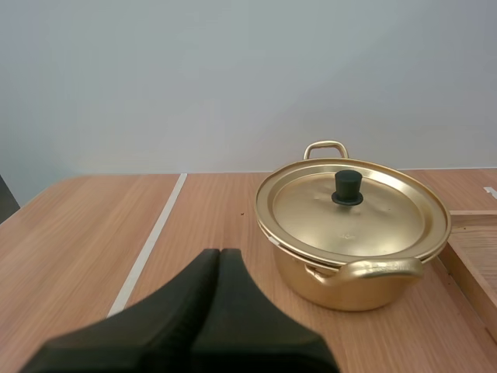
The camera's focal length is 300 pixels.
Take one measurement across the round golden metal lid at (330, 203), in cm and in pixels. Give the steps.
Physical span ~ 16.6 cm
Endpoints: (270, 175), (436, 254)
Span in pixels = sqrt((436 - 270)**2 + (254 - 175)**2) = 184 px
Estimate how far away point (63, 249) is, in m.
0.34
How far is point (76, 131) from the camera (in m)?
0.47
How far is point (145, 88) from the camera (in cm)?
42.8
